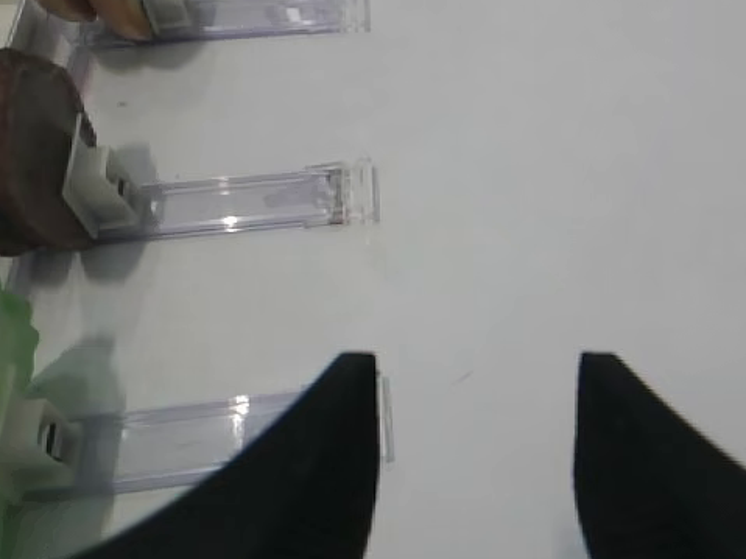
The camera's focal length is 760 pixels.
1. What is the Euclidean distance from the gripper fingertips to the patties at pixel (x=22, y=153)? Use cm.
27.8 centimeters
